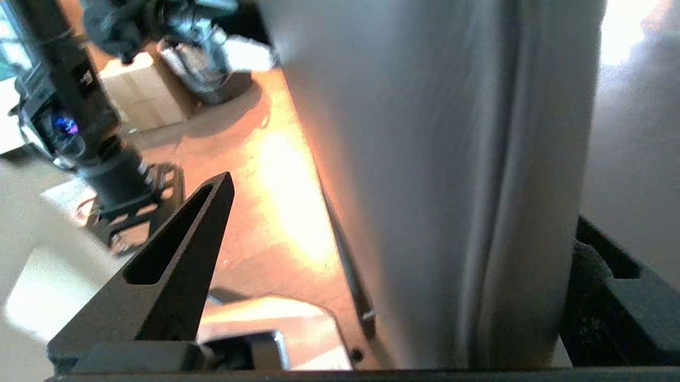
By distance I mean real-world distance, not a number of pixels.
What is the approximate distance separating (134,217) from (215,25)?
1.068 feet

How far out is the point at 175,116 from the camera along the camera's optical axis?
1.591 metres

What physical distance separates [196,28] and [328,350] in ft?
1.578

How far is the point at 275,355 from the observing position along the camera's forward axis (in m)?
0.558

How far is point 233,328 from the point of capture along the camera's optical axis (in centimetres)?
59.8

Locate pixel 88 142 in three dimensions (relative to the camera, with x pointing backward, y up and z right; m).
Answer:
(-0.438, 0.065, -0.329)

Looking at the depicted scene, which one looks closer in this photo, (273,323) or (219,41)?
(219,41)

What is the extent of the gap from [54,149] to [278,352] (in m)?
0.431

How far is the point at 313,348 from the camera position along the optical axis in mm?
551

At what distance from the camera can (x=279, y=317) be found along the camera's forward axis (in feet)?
1.967

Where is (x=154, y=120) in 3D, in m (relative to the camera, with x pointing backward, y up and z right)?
(-1.589, 0.339, -0.875)

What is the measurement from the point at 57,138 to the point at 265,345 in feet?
1.397

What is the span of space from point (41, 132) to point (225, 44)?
28.7cm

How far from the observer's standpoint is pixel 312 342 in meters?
0.559

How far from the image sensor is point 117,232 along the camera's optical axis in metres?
0.478

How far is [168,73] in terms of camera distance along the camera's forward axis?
4.947 ft

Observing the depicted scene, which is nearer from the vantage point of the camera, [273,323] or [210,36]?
[210,36]

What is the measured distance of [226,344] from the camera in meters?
0.596

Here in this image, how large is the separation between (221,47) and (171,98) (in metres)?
1.404

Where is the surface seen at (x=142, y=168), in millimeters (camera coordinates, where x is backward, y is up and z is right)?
(-519, 37, -305)
